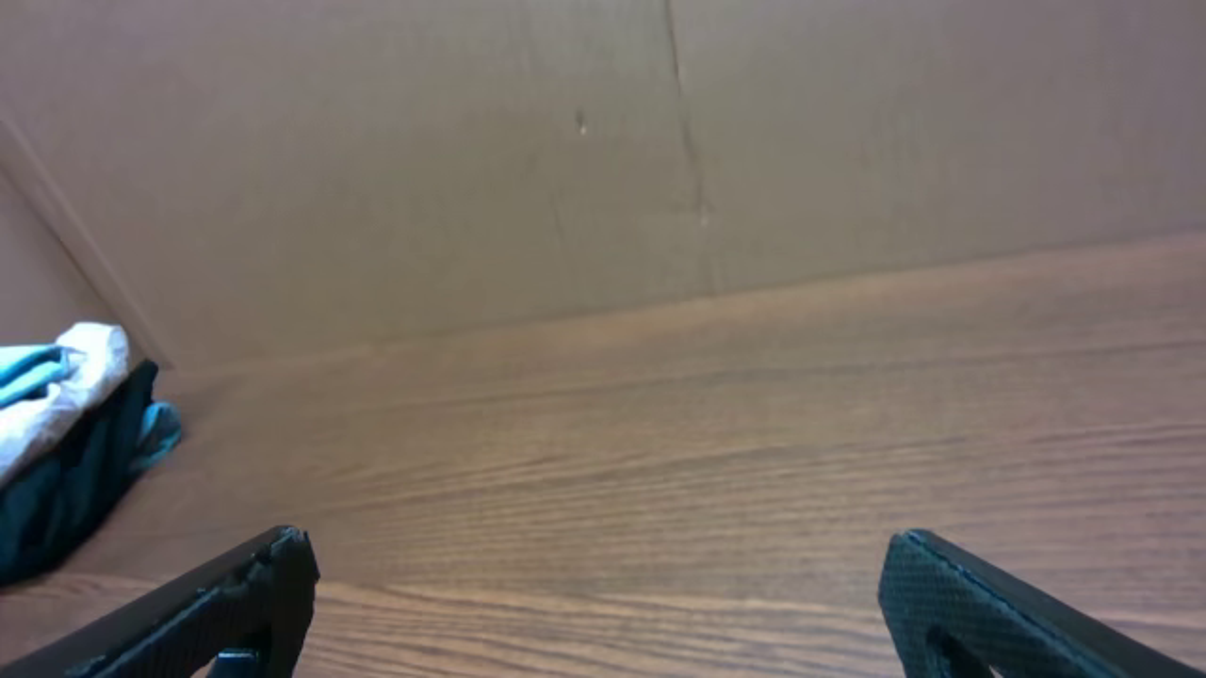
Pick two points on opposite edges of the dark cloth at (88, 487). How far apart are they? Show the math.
Physical size ≈ 7.3 cm
Edge pixels: (53, 448), (110, 511)
Size in the image = √((110 − 53)² + (511 − 448)²) = 85 px
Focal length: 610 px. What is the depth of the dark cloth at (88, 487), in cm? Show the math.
Depth = focal length × physical size ÷ size in the image = 610 × 7.3 ÷ 85 = 52.4 cm
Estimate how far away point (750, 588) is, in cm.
30.7
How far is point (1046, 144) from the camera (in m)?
0.502
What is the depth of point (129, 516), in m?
0.542
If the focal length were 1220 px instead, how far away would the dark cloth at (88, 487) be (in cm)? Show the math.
Depth = focal length × physical size ÷ size in the image = 1220 × 7.3 ÷ 85 = 104.8 cm
